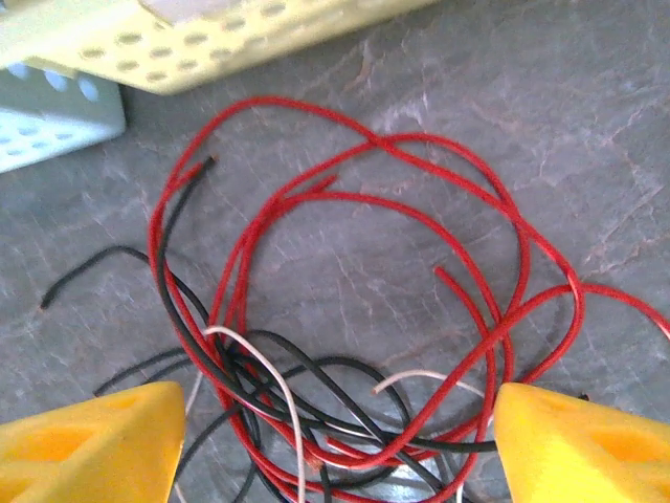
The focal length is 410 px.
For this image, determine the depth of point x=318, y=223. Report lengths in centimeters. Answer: It's 17.6 cm away.
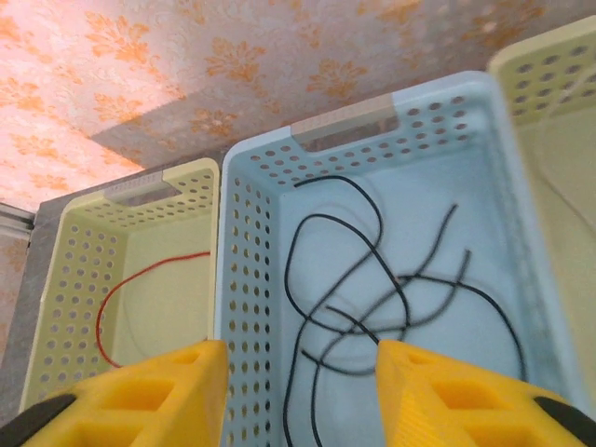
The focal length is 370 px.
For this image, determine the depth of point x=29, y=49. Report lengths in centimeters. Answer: It's 30.1 cm away.
